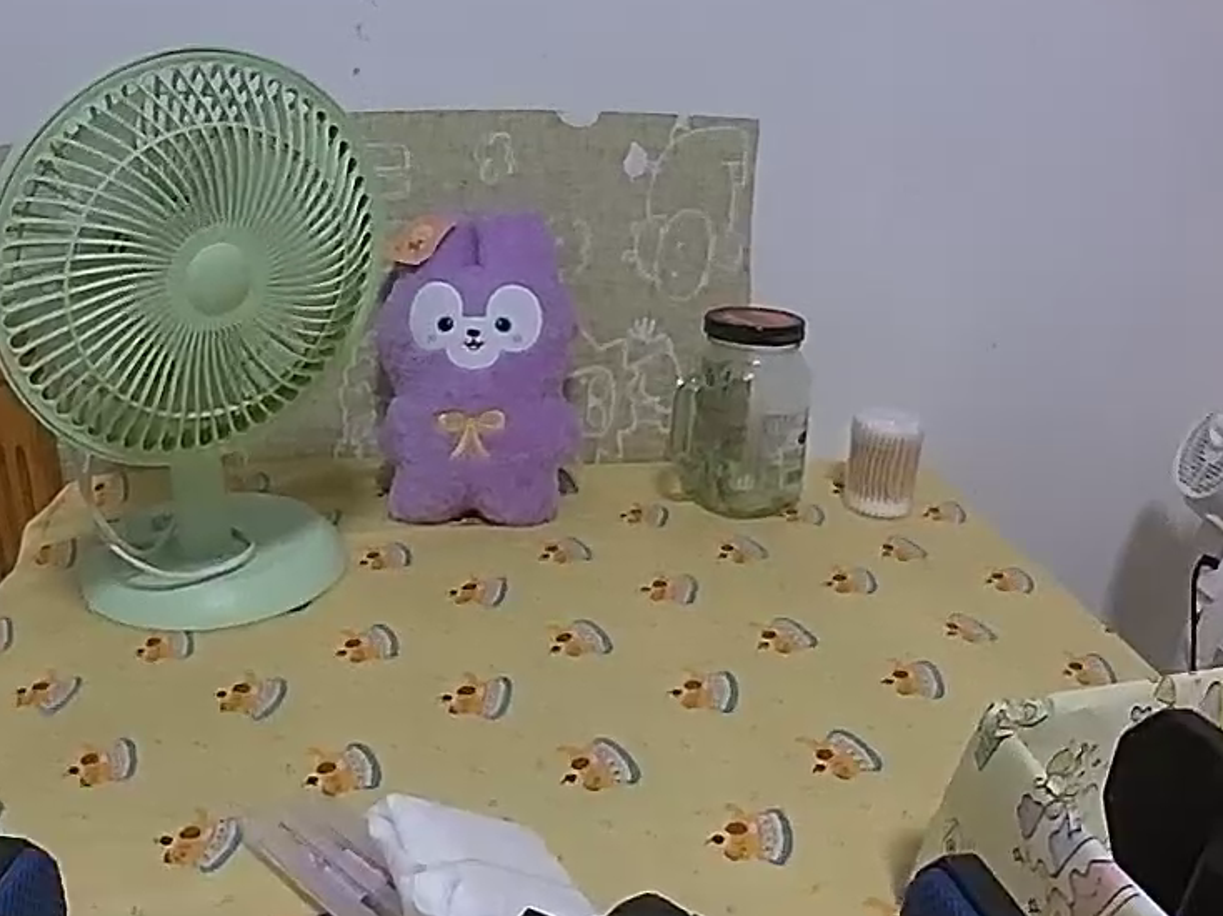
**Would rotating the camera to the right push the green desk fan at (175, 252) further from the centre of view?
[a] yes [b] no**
a

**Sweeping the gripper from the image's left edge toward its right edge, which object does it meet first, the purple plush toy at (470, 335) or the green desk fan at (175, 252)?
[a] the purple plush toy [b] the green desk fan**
b

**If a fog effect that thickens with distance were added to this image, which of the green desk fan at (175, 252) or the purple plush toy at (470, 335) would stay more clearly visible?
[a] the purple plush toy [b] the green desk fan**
b

